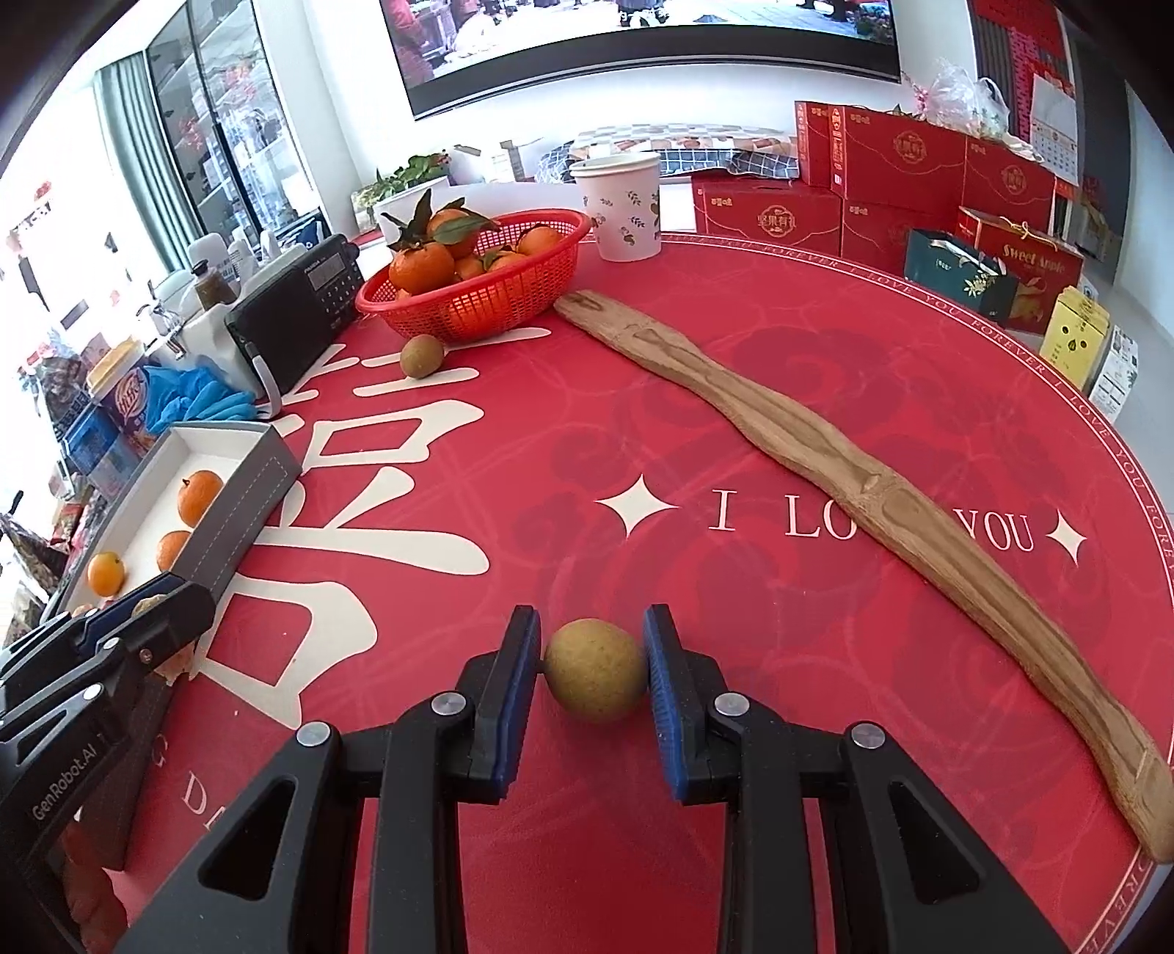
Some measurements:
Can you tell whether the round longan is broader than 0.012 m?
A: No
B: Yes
B
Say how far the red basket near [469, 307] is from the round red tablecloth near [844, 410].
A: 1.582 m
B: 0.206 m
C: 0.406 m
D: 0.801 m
B
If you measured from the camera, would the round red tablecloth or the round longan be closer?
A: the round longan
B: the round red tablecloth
A
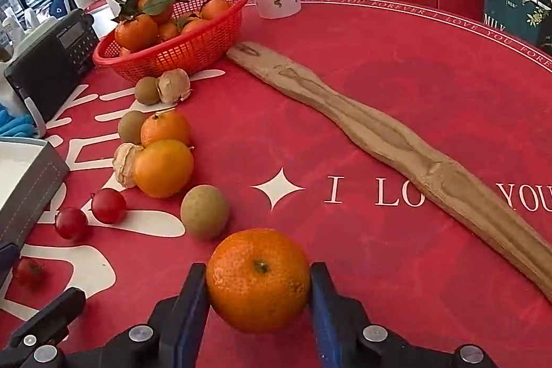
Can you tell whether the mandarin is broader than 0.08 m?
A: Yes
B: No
B
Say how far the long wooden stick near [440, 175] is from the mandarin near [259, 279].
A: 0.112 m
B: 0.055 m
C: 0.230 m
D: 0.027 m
A
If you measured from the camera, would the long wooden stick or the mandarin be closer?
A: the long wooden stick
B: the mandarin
B
